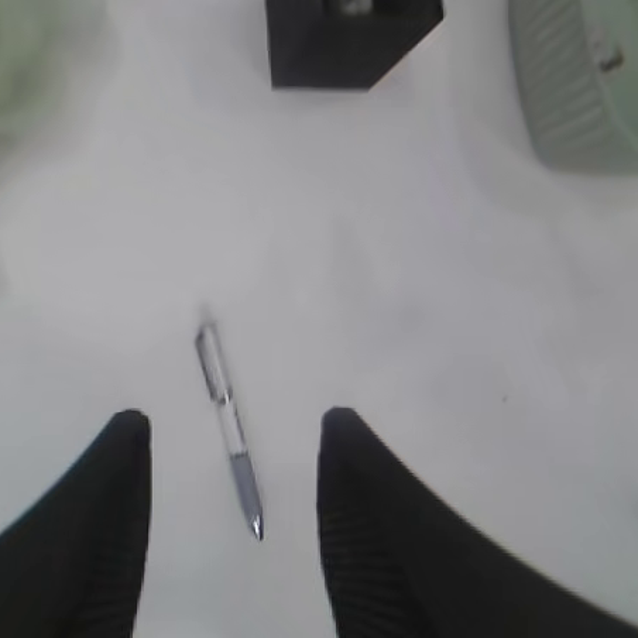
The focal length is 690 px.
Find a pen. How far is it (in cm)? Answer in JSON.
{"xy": [219, 386], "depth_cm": 42.9}
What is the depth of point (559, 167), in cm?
49.5
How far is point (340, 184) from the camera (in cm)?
47.4
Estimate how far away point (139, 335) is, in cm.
43.3
